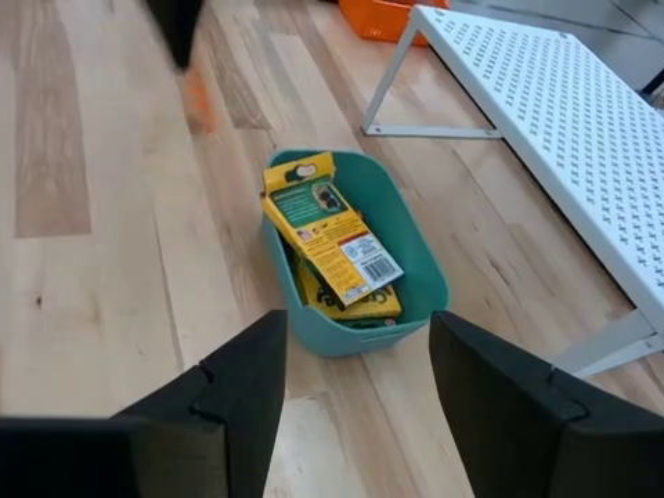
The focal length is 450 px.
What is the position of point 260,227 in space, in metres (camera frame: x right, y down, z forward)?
(-0.059, -0.017, 0.367)

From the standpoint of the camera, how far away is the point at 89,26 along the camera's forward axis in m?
0.450

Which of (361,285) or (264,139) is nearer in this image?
(361,285)

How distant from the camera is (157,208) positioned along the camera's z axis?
0.343 m

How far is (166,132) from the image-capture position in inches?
15.61

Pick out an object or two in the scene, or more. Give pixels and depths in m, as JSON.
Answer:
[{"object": "teal tray", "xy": [412, 270], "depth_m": 0.342}]

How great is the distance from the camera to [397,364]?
334 mm

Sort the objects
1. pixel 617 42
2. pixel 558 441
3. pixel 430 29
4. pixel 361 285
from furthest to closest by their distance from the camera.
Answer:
pixel 617 42 → pixel 430 29 → pixel 361 285 → pixel 558 441

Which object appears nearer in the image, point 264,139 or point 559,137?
point 559,137

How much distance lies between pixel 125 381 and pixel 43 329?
0.192ft

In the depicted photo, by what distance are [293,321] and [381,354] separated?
7.2 centimetres

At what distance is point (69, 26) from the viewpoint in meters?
0.440

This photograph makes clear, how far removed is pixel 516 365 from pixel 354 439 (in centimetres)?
23.7

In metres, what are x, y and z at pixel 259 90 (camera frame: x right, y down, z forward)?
(-0.079, -0.170, 0.482)

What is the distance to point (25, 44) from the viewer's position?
0.402 metres

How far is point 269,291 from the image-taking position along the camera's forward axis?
13.13 inches

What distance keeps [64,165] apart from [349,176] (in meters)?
0.223

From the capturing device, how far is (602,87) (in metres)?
0.430
